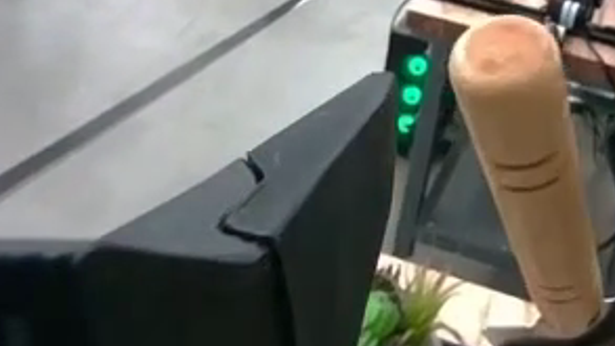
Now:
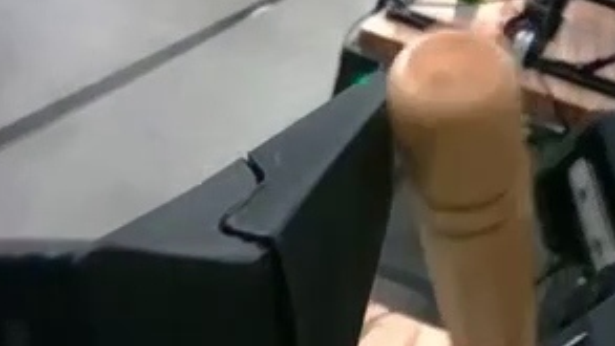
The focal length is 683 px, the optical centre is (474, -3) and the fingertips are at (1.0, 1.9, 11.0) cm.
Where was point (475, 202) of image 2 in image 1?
[531, 161]
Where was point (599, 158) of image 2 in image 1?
out of view
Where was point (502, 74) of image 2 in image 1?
[545, 55]
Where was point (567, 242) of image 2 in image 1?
out of view
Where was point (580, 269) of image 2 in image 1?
out of view
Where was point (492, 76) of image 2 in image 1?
[535, 58]
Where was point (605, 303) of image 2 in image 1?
out of view
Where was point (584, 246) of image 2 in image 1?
out of view
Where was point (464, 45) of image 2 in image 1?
[510, 31]
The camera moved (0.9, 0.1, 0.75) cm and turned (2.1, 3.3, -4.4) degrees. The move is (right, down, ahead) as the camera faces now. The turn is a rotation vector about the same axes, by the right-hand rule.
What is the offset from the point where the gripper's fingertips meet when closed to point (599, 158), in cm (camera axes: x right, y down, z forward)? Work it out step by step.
Same point in image 1: out of view, so can't triangulate
Depth by eye ≈ 26.7 cm
Right of the camera = (x − centre x) × depth ÷ focal length = (599 − 474) × 26.7 ÷ 683 = 4.9 cm
Down from the camera = (y − centre y) × depth ÷ focal length = (158 − (-3)) × 26.7 ÷ 683 = 6.3 cm
From the fingertips = (right, down, depth) − fingertips = (4.9, 6.3, 26.7) − (1.0, 1.9, 11.0) = (3.9, 4.4, 15.7) cm
Would the fingertips close on that exact spot? no
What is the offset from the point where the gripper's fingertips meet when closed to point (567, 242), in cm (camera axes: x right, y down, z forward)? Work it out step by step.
Same point in image 1: out of view, so can't triangulate
Depth by eye ≈ 28.0 cm
Right of the camera = (x − centre x) × depth ÷ focal length = (567 − 474) × 28.0 ÷ 683 = 3.8 cm
Down from the camera = (y − centre y) × depth ÷ focal length = (242 − (-3)) × 28.0 ÷ 683 = 10.0 cm
From the fingertips = (right, down, depth) − fingertips = (3.8, 10.0, 28.0) − (1.0, 1.9, 11.0) = (2.8, 8.1, 17.0) cm
Would the fingertips close on that exact spot? no
